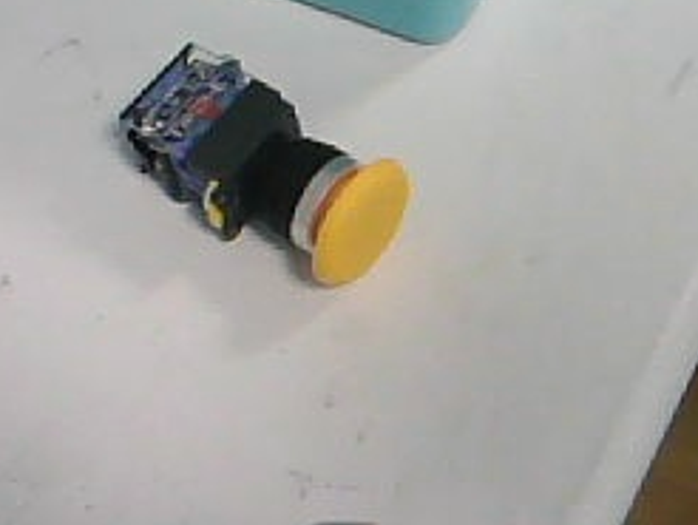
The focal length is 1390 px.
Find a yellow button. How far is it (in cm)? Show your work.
Location: (364, 211)
Edge pixels: (328, 282), (389, 160)
Span in the image = √((389 − 328)² + (282 − 160)²) = 136 px
Actual span ≈ 3.6 cm
Distance = focal length × actual span / span in the image = 1390 × 3.6 / 136 = 36.8 cm
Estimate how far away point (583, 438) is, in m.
0.357
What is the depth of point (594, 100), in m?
0.409
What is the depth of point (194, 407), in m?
0.369
